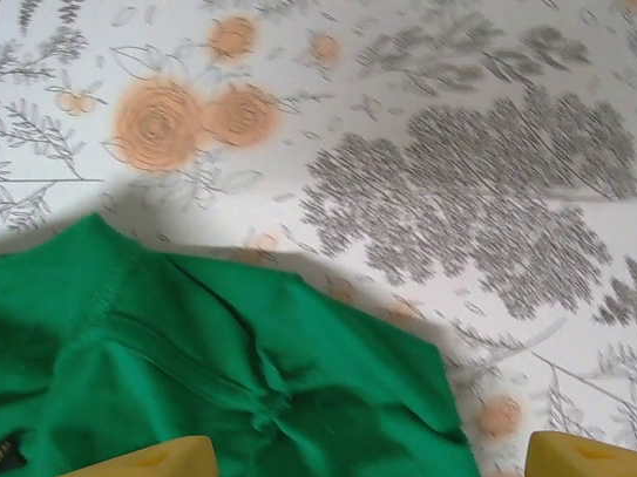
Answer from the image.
Does dragging the small label at column 8, row 456 leftward take it away from the middle of the image? -> Yes
Suppose the green cloth at column 126, row 346 gets flicked horizontally so it crosses the whole picture before leaving. Does it go left or right? -> Right
